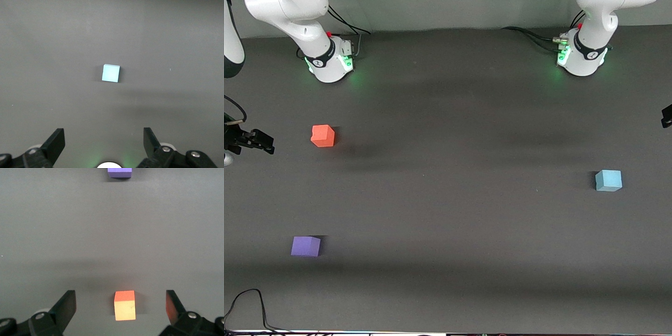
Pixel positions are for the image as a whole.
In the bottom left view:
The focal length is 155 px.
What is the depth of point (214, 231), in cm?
47.5
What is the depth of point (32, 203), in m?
0.46
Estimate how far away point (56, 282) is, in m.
0.50
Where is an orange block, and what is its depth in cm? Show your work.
Position in the image: (125, 306)
Opposite edges: (114, 306), (134, 305)
Size in pixels = sqrt((134 - 114)^2 + (306 - 305)^2) = 20 px
Physical size ≈ 6.1 cm
Depth = focal length * physical size / size in pixels = 155 * 6.1 / 20 = 47.3 cm
